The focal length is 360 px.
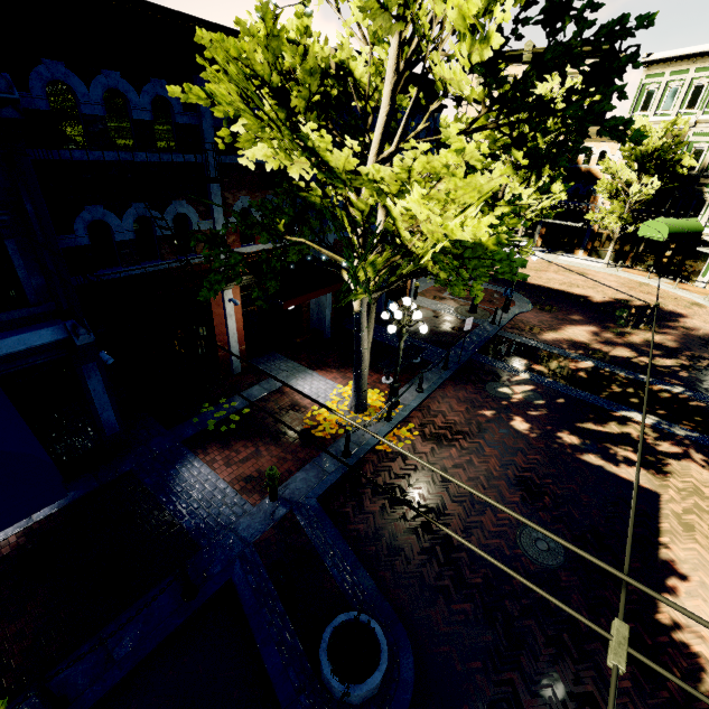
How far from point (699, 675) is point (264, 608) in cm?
740

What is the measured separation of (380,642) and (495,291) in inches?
818

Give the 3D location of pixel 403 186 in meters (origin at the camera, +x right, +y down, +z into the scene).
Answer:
(0.81, -2.74, 5.89)

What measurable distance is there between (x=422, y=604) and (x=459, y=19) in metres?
8.64

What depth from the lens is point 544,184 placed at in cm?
1584

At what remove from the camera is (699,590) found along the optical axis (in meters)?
7.21

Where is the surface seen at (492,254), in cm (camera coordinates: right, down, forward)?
(254, -183, 662)

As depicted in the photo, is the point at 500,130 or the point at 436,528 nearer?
the point at 500,130

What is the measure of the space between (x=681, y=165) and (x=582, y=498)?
1073 inches

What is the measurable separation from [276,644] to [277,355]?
31.1ft

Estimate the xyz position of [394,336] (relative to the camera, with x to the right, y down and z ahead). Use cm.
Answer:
(179, -78, 1595)

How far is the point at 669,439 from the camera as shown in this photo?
11.2m

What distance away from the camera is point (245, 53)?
6.04 metres

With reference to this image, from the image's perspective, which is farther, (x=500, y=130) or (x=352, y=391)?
(x=352, y=391)

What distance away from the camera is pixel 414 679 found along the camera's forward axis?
5701mm

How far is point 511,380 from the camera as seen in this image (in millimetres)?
13664

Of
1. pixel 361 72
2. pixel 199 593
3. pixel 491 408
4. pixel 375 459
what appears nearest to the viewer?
pixel 199 593

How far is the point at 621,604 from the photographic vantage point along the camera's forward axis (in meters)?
2.05

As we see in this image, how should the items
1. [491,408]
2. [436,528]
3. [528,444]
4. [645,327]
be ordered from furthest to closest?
[645,327], [491,408], [528,444], [436,528]

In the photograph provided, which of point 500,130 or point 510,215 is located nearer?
point 500,130

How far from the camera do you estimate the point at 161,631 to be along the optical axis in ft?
19.4

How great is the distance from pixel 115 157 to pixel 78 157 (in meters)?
0.71

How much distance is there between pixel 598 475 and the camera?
31.9 ft
